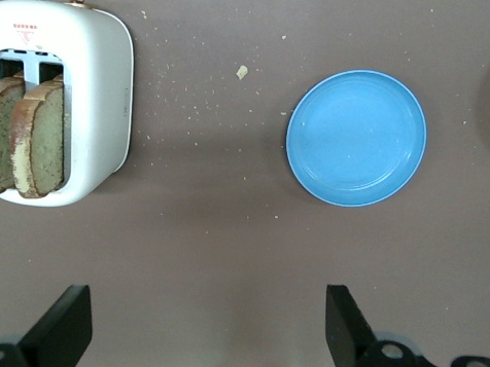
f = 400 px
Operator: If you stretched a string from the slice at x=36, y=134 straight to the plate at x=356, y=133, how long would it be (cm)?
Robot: 41.9
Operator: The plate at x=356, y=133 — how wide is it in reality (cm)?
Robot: 19.8
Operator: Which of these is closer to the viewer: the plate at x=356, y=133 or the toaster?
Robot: toaster
